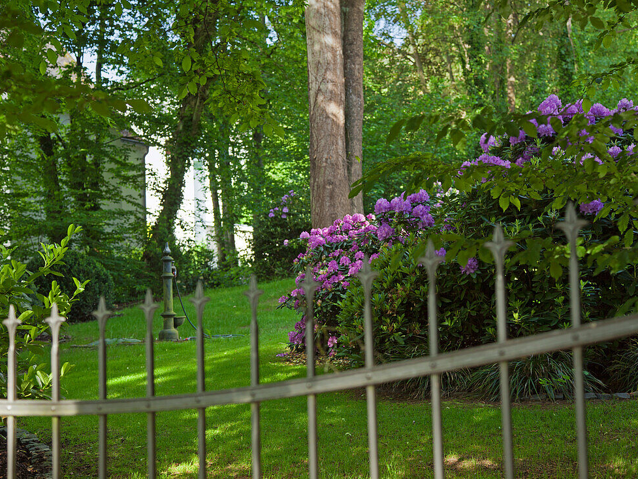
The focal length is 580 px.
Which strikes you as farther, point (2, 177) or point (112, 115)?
point (112, 115)

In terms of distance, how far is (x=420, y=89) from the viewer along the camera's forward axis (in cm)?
2363

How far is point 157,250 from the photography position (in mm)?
17297

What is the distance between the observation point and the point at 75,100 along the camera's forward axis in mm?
2257

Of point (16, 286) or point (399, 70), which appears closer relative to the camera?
point (16, 286)

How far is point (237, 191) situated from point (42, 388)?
16.8 meters

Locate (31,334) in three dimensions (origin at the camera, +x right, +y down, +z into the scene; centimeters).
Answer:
(-166, 55, 338)

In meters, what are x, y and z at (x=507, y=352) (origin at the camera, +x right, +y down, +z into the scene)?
(0.55, 0.33, 1.68)

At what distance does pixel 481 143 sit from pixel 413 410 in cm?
261

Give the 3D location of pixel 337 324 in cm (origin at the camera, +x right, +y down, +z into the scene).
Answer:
(22, 100, 687)

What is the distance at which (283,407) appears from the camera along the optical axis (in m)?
5.30

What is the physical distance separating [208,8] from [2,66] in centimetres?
209

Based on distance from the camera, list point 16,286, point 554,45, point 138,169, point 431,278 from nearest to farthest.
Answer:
point 431,278 → point 16,286 → point 138,169 → point 554,45

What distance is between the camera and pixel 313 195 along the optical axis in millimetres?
8501

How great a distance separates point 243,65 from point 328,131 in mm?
3773

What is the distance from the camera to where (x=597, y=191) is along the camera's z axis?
269 centimetres

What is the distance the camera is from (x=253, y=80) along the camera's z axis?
15.9ft

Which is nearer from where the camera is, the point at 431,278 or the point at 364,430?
the point at 431,278

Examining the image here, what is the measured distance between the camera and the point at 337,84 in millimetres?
8553

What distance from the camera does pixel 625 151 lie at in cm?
311

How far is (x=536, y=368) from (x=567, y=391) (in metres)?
0.30

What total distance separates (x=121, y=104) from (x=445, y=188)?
56.5 inches

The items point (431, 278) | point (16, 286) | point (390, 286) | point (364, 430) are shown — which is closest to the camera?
point (431, 278)
